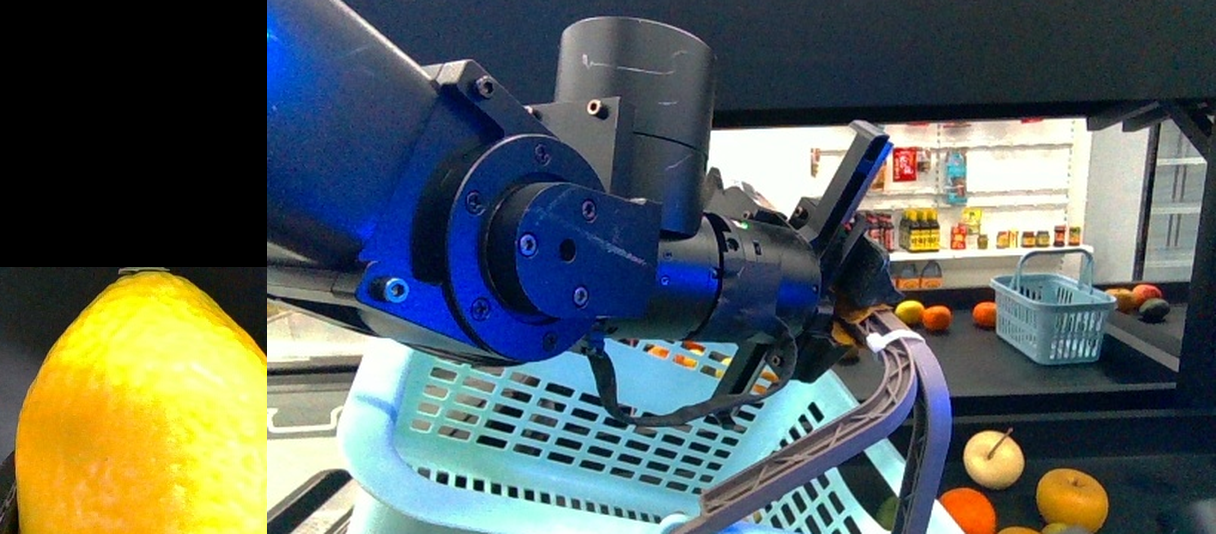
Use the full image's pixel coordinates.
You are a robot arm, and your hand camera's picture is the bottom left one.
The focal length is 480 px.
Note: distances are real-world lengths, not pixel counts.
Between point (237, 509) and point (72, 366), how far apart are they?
31mm

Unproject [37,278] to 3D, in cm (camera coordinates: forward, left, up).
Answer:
(23.9, 4.9, 6.3)

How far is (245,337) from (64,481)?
39mm

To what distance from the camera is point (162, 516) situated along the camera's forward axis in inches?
2.60

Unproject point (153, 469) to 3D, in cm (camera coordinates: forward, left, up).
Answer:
(6.7, -0.3, -0.9)

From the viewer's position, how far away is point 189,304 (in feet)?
0.258

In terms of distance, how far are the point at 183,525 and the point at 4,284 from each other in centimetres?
19.9

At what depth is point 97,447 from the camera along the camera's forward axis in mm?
68

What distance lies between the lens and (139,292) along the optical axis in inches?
3.10

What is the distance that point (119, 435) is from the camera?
2.68 inches

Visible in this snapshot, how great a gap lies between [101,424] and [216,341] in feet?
0.073

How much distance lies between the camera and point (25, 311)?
0.766 ft

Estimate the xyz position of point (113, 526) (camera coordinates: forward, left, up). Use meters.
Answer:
(0.067, 0.003, -0.017)

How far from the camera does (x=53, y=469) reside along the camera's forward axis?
0.232ft

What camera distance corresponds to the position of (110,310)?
0.076 metres

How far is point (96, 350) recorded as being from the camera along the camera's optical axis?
7.2 cm
